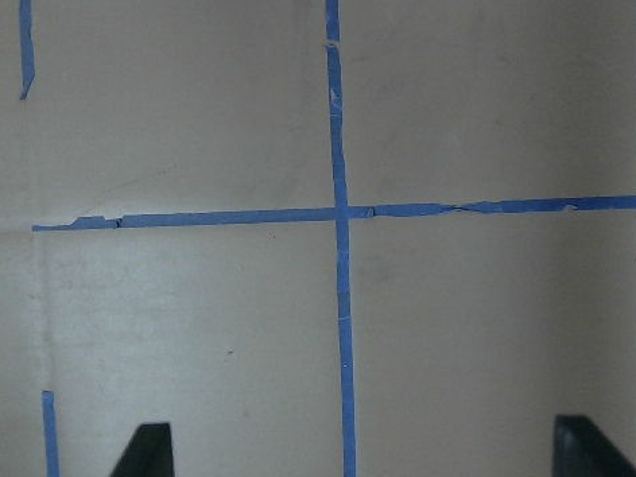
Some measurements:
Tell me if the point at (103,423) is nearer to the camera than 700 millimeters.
yes
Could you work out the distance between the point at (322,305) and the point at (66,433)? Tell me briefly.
237 millimeters or so.
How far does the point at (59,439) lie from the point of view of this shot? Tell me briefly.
Somewhere near 521 millimeters.
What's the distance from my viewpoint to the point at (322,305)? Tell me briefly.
Close to 502 millimeters.
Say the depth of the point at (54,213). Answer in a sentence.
It's about 501 millimeters away.
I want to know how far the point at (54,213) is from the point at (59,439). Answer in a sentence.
I get 187 millimeters.
